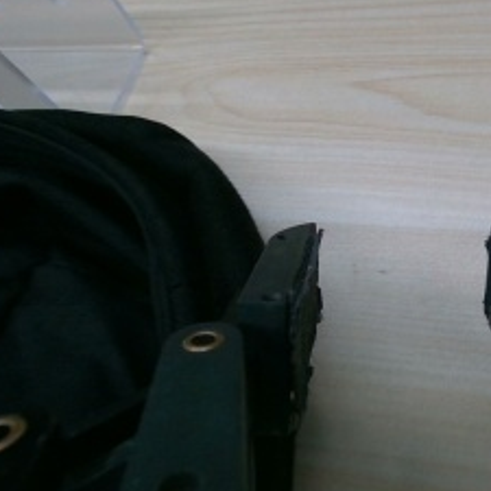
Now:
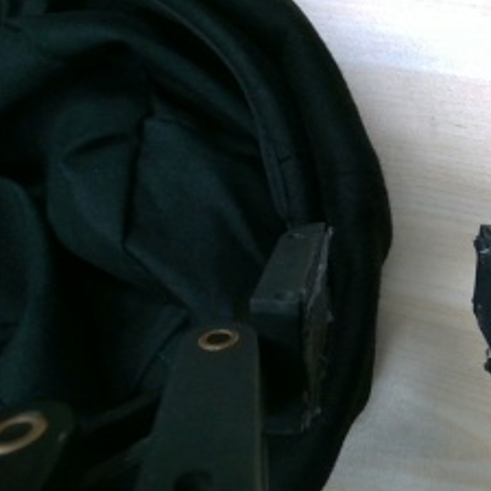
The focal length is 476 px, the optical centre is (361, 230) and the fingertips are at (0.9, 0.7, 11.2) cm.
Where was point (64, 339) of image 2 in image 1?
out of view
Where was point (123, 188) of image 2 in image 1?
out of view
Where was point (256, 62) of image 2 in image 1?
[157, 196]
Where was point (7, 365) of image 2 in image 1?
out of view
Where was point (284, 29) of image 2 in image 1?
[192, 170]
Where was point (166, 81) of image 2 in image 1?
[69, 232]
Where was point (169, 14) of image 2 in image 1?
[78, 160]
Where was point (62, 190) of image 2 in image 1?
out of view
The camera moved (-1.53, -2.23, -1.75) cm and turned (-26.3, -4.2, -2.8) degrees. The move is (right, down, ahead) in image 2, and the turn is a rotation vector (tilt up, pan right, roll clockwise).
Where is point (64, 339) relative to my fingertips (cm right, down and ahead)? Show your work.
Same point in image 1: out of view, so can't triangulate
Depth by eye ≈ 14.6 cm
Right of the camera = (x - centre x) * depth / focal length = (64 - 361) * 14.6 / 476 = -9.1 cm
Down from the camera = (y - centre y) * depth / focal length = (339 - 230) * 14.6 / 476 = 3.3 cm
From the fingertips = (right, down, depth) - fingertips = (-9.1, 3.3, 14.6) - (0.9, 0.7, 11.2) = (-10.0, 2.6, 3.4) cm
Between the fingers? no
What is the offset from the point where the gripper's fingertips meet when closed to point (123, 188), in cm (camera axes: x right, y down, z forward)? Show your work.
Same point in image 1: out of view, so can't triangulate
Depth by eye ≈ 14.2 cm
Right of the camera = (x - centre x) * depth / focal length = (123 - 361) * 14.2 / 476 = -7.1 cm
Down from the camera = (y - centre y) * depth / focal length = (188 - 230) * 14.2 / 476 = -1.3 cm
From the fingertips = (right, down, depth) - fingertips = (-7.1, -1.3, 14.2) - (0.9, 0.7, 11.2) = (-8.0, -2.0, 3.0) cm
Between the fingers? no
